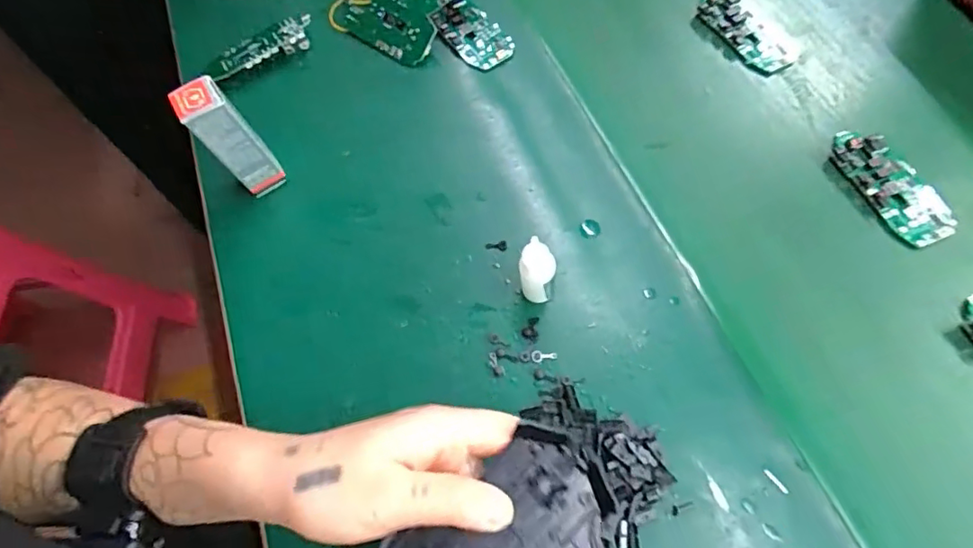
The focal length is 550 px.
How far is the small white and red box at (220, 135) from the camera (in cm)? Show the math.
Endpoints: (183, 84), (270, 191)
Physical span ≈ 9.6 cm
Span in the image = √((270 − 183)² + (191 − 84)²) = 138 px
Depth = focal length × physical span / span in the image = 550 × 9.6 / 138 = 38.3 cm
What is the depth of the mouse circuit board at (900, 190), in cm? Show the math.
Endpoints: (836, 134), (942, 240)
Physical span ≈ 10.8 cm
Span in the image = √((942 − 836)² + (240 − 134)²) = 150 px
Depth = focal length × physical span / span in the image = 550 × 10.8 / 150 = 39.6 cm
